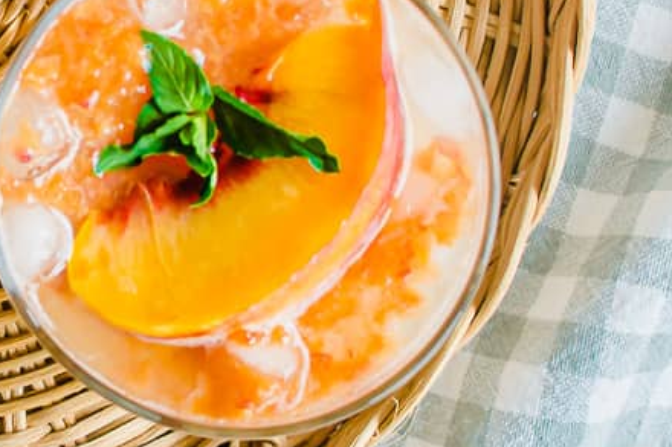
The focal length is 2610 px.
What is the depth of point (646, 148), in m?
0.531
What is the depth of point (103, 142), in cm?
46.4
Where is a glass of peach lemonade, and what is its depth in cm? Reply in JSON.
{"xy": [240, 183], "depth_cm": 45.2}
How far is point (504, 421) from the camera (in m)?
0.523
